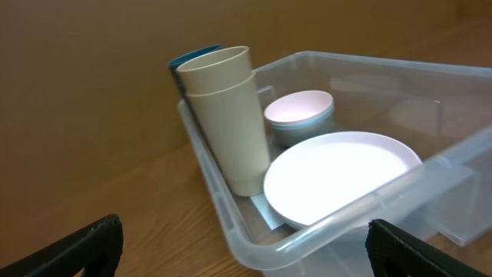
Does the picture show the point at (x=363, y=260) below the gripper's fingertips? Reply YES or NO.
YES.
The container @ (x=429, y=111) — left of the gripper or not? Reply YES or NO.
NO.
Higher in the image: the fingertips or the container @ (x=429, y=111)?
The container @ (x=429, y=111).
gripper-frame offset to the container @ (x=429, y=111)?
Right: 0.218 m / down: 0.028 m / forward: 0.210 m.
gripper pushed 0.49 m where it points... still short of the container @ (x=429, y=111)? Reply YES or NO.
NO.
